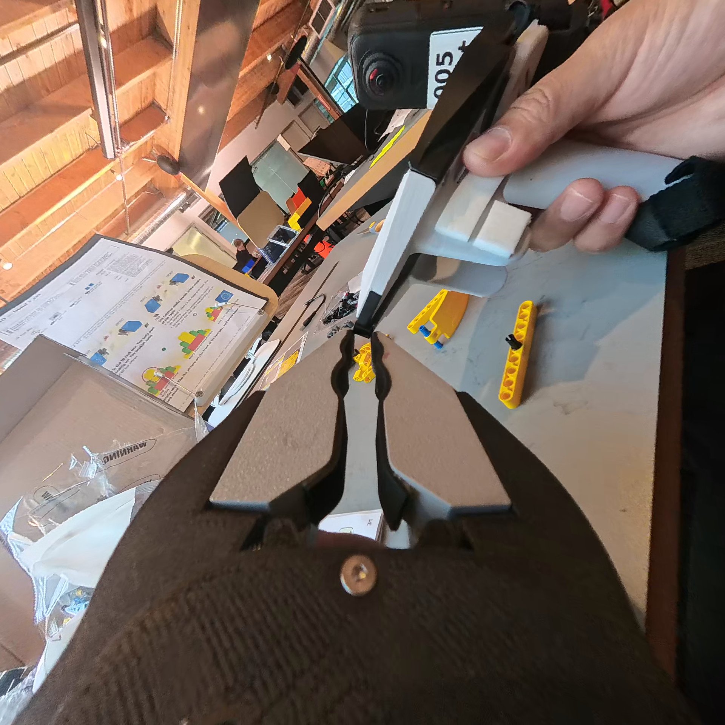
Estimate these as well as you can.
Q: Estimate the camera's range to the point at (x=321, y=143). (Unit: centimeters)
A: The depth is 95.5 cm.
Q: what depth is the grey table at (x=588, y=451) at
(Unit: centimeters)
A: About 12.3 cm from the camera.
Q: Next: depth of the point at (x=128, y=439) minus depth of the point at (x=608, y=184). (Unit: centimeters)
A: Something like 29.8 cm.
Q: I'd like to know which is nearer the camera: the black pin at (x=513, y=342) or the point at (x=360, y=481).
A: Should be the black pin at (x=513, y=342).
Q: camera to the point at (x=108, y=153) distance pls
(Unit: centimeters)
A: 416.0 cm, roughly.
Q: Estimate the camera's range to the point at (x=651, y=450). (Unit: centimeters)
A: 10.9 cm, roughly.
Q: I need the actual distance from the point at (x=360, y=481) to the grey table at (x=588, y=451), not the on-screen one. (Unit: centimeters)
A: About 13.6 cm, straight-line.
